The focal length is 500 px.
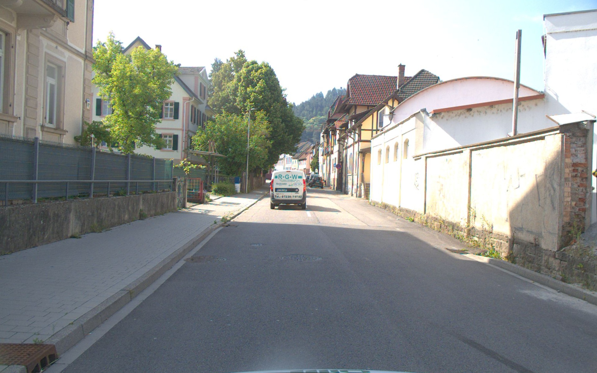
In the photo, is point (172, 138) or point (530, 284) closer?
point (530, 284)

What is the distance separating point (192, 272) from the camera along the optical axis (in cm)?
818

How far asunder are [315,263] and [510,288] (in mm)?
3344

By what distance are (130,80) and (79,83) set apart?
25088 mm

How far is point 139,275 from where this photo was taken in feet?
24.0

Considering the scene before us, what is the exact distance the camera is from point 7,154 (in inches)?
323

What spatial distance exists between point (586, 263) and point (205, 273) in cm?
606

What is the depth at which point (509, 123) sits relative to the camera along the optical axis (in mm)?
18163

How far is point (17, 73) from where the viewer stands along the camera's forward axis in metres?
13.3

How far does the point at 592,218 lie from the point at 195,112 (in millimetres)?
51515

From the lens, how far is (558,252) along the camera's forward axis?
28.9 feet

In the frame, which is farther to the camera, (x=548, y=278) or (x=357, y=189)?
(x=357, y=189)

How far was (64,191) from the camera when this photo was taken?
10308 mm

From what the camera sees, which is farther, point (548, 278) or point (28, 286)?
point (548, 278)

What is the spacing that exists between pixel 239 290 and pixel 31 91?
10433 millimetres

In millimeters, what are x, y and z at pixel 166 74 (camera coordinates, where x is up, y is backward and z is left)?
(9063, -43614, 11921)

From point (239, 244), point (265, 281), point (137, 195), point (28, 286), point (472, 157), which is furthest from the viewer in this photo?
point (137, 195)

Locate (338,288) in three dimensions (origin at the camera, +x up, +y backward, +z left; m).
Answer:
(-1.45, -7.25, -0.51)

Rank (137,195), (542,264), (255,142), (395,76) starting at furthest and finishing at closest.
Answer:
(395,76), (255,142), (137,195), (542,264)

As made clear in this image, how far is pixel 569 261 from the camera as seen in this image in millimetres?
8474

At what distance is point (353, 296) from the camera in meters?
6.77

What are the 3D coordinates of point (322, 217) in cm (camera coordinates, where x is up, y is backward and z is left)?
(-127, -1951, -73)

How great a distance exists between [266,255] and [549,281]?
514 cm
